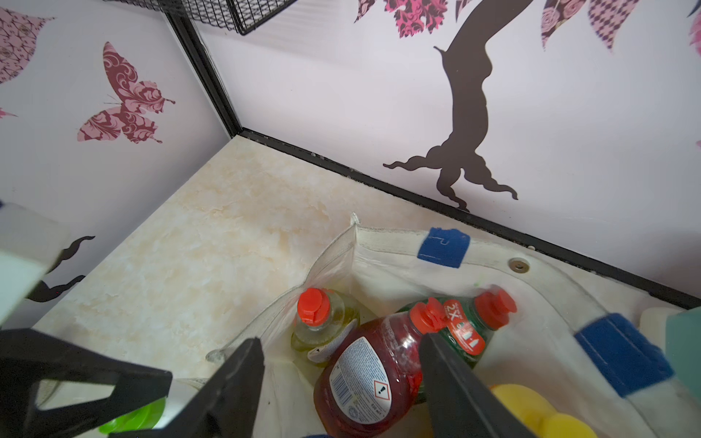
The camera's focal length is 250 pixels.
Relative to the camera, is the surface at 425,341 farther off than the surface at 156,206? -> No.
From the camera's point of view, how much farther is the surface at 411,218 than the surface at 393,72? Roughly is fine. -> About 95 millimeters.
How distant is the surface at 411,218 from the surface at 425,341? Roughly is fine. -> About 414 millimeters apart.
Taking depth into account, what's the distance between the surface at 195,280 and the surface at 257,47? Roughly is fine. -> Around 438 millimeters.
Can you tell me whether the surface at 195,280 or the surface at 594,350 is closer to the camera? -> The surface at 594,350.
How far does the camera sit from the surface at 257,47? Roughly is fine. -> Around 490 millimeters.
